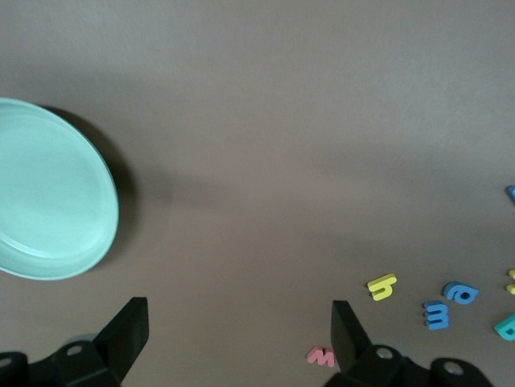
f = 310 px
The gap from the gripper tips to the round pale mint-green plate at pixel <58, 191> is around 28.7 cm.
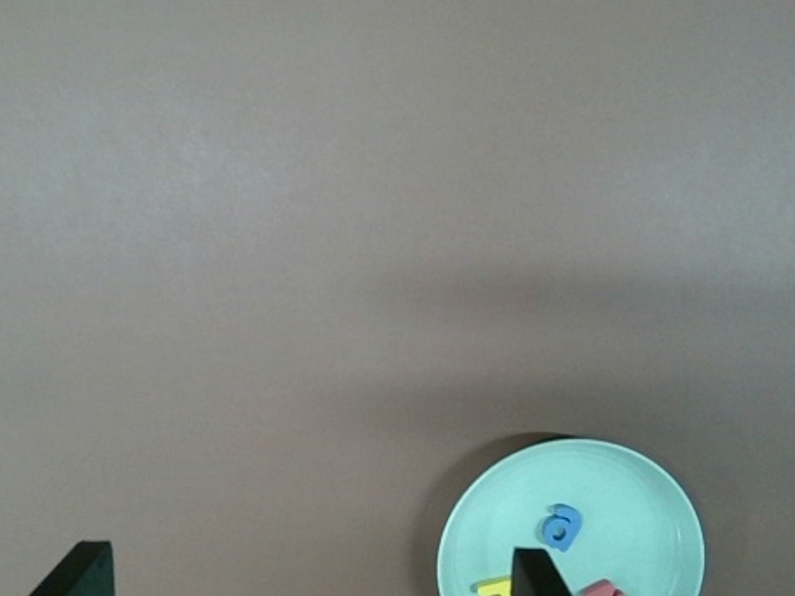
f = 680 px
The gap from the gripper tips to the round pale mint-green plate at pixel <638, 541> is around 43.8 cm.
